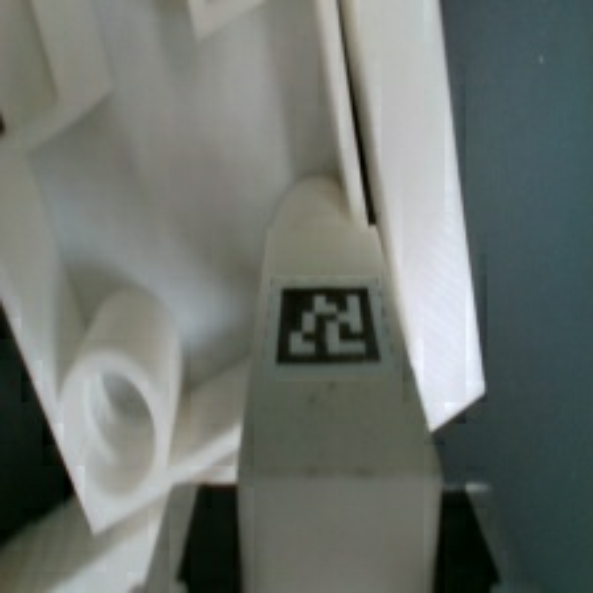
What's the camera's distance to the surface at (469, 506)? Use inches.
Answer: The camera is 3.1 in from the surface at (469, 506).
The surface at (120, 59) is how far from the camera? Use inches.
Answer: Roughly 5.2 in from the viewpoint.
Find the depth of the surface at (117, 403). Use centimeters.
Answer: Around 14.6 cm.
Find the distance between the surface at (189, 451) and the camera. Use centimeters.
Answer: 14.4 cm, roughly.
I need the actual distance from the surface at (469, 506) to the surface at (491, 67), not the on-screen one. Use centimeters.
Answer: Best guess: 9.6 cm.
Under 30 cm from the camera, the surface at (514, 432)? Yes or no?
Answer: yes
